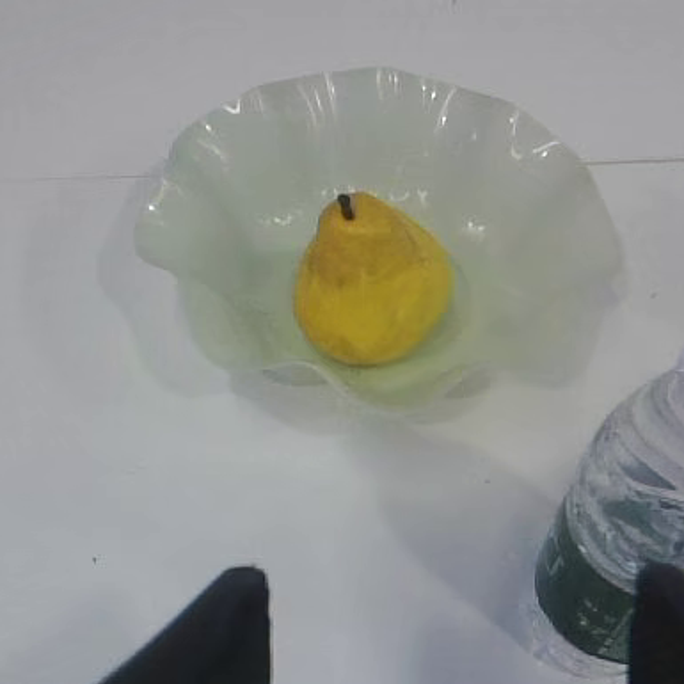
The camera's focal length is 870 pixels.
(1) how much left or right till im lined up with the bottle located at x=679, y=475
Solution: Estimate: 6.5 centimeters right.
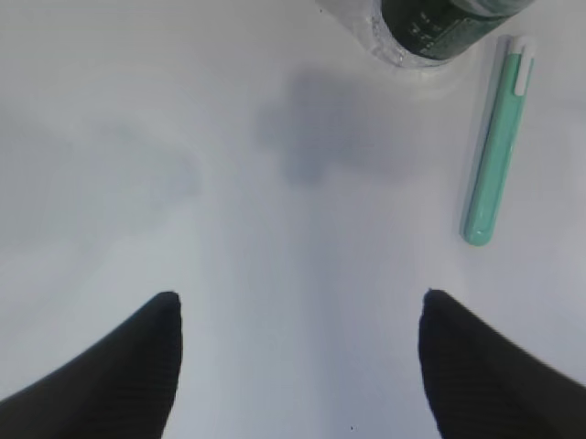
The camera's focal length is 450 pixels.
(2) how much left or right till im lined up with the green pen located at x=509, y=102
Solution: Estimate: 12.4 centimeters right.
